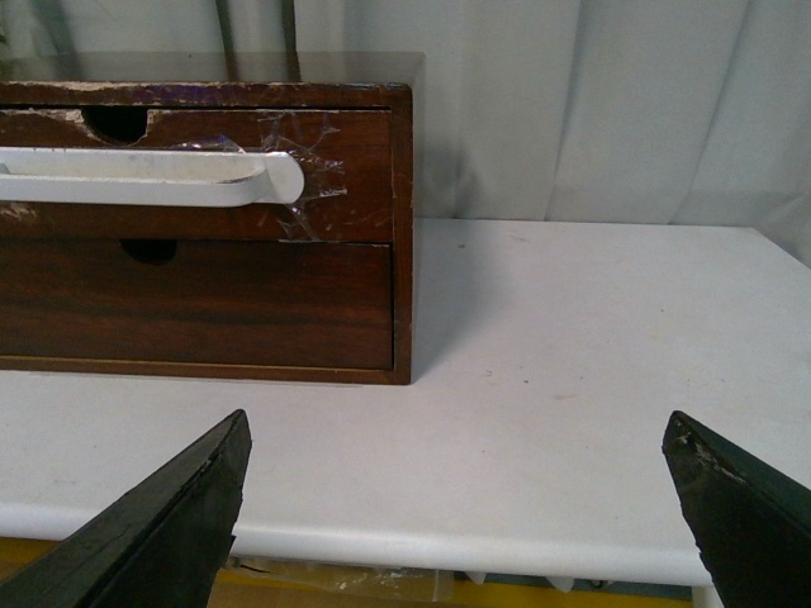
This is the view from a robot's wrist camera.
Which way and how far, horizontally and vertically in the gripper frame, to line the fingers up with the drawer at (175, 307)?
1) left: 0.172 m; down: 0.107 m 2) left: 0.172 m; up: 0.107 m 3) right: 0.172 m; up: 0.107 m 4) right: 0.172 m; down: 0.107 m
1
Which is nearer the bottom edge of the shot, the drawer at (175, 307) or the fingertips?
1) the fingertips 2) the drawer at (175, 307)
1
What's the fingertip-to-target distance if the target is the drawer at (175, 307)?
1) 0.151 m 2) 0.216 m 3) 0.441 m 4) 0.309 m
4
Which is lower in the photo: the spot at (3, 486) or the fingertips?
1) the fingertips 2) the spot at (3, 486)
2
